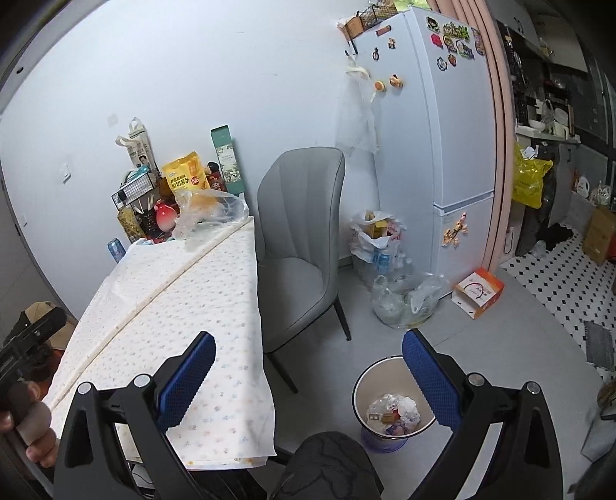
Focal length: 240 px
(1) Could you estimate how far the round trash bin seen at (392,409) is from the camera?
a: 25.2 inches
b: 12.4 inches
c: 6.1 inches
Solution: a: 25.2 inches
(2) As seen in the photo, which lies farther from the camera: the spot at (344,333) or the grey chair seen at (300,246)?
a: the spot at (344,333)
b: the grey chair seen at (300,246)
Solution: a: the spot at (344,333)
(3) Depth estimate for the small carton seen at (479,292), please.
a: 80.3 inches
b: 19.7 inches
c: 39.8 inches
d: 162.1 inches
Solution: c: 39.8 inches
(4) please estimate depth for the spot at (125,151)
a: 15.4 inches
b: 33.5 inches
Solution: b: 33.5 inches
(5) As seen in the photo, which lies farther from the camera: the spot at (405,229) or the white fridge seen at (435,134)?
a: the spot at (405,229)
b: the white fridge seen at (435,134)
Solution: a: the spot at (405,229)
